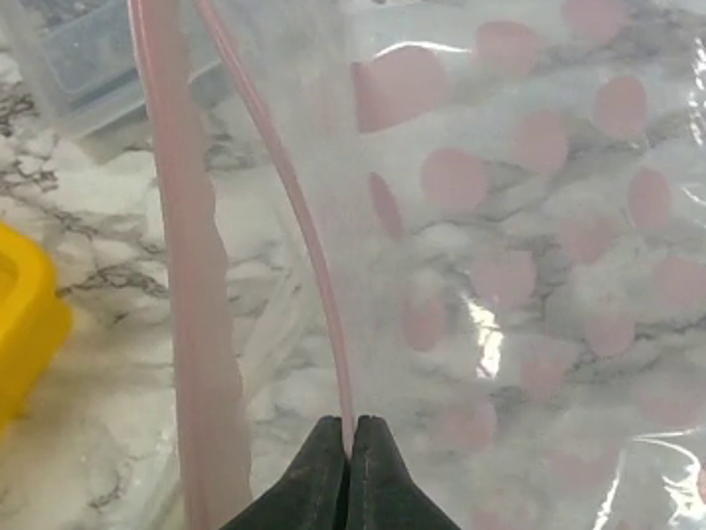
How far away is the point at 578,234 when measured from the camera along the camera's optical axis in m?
0.36

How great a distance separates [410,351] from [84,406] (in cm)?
15.2

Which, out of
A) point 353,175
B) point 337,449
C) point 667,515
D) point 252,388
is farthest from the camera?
point 353,175

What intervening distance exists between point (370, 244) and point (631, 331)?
12.7 centimetres

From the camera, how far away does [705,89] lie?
0.38 m

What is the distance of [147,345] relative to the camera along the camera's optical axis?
14.39 inches

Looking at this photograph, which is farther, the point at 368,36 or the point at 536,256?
the point at 368,36

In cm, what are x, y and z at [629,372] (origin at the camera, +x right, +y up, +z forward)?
(12.3, -4.8, 33.7)

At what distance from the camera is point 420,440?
0.34 m

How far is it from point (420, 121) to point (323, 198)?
6.3 centimetres

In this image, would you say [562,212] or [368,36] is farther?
[368,36]

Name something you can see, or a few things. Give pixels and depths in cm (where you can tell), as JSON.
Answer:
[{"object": "zipper", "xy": [269, 131]}, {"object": "bag", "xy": [580, 234], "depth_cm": 36.2}]

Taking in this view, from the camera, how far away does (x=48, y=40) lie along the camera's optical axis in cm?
40.0

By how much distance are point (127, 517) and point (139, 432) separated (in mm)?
38

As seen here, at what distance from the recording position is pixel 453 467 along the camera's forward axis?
331 mm

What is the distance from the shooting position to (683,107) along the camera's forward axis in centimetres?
38.0

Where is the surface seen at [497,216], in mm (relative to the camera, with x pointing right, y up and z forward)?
(69, 23, 370)

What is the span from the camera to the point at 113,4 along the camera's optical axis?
1.383 feet
